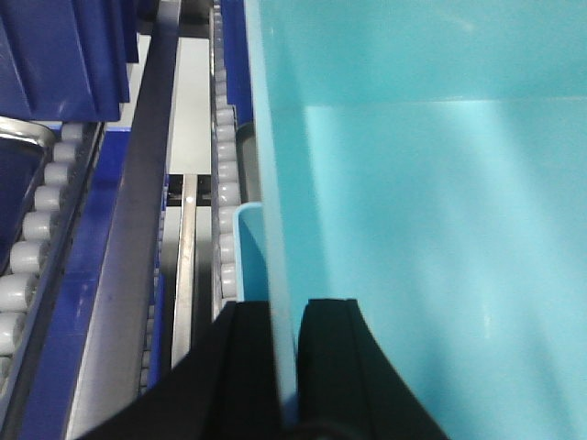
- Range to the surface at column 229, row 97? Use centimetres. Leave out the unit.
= 54.1
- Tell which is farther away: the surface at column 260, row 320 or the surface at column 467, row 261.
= surface at column 467, row 261
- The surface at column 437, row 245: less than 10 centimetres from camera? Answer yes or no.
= No
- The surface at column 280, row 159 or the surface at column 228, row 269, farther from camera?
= surface at column 228, row 269
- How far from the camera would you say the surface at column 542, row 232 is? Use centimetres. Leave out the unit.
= 21.2
